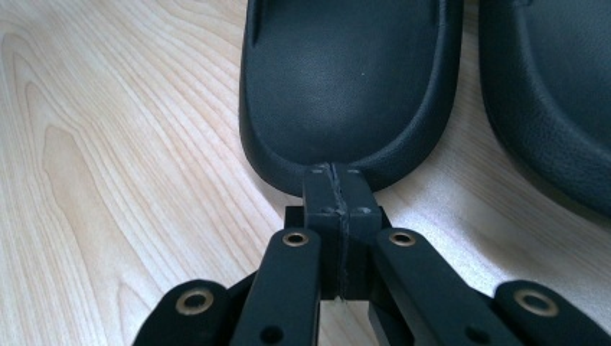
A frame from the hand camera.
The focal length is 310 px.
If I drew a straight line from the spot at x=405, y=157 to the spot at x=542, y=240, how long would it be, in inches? 2.2 inches
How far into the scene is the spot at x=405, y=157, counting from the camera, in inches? 3.8 inches
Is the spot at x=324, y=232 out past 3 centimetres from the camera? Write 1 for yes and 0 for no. 1
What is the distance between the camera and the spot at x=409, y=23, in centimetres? 10.8 centimetres
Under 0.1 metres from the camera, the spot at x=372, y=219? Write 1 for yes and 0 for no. 1
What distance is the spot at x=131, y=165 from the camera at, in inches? 6.4 inches
